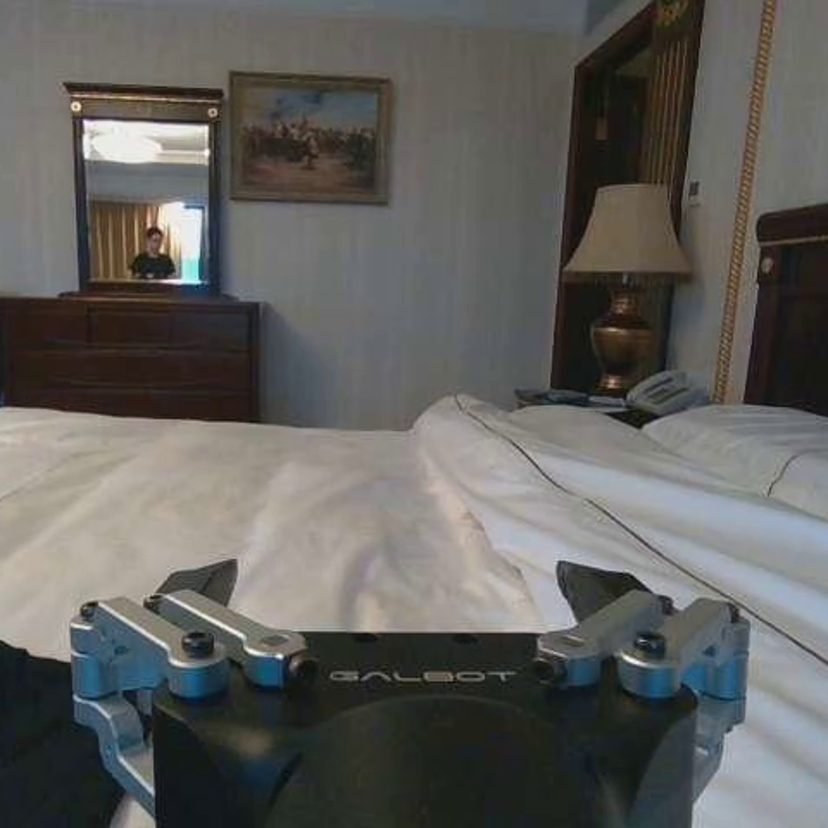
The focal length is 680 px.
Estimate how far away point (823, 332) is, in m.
1.684
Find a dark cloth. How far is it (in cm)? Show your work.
Pixel: (157, 266)
Edge pixels: (130, 265), (175, 265)
Size in the image = 175 - 130 = 45 px
Real size: about 22.6 cm
Depth = focal length * real size / size in the image = 680 * 22.6 / 45 = 341.5 cm
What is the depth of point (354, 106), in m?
3.377
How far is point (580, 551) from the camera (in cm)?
71.0
